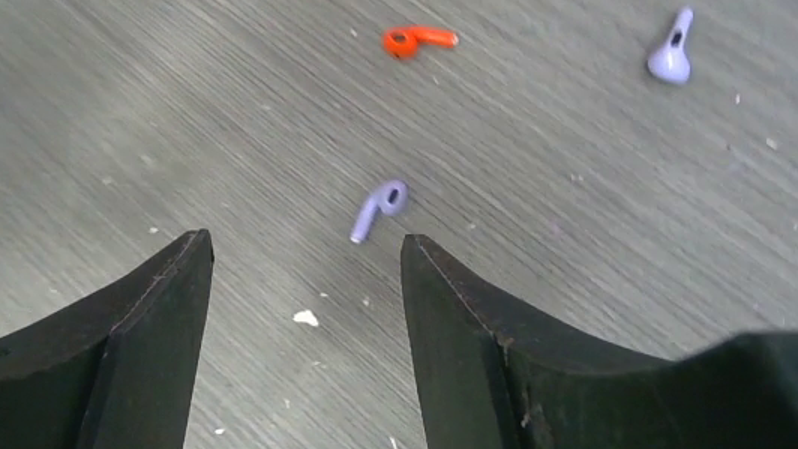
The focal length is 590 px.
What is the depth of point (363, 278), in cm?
25.7
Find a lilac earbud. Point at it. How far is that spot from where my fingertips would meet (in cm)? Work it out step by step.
Where the fingertips would meet: pixel (304, 245), depth ≈ 14.9 cm
Lilac earbud: pixel (389, 198), depth ≈ 25.3 cm
Forward = object depth − fingertip depth = 25.3 − 14.9 = 10.4 cm
Right of the fingertips ≈ 3.5 cm
Down from the fingertips ≈ -0.8 cm
Straight-line distance = √(forward² + right² + down²) = √(10.4² + 3.5² + (-0.8)²) = 11.0 cm
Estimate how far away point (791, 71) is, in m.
0.238
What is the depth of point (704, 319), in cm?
23.1
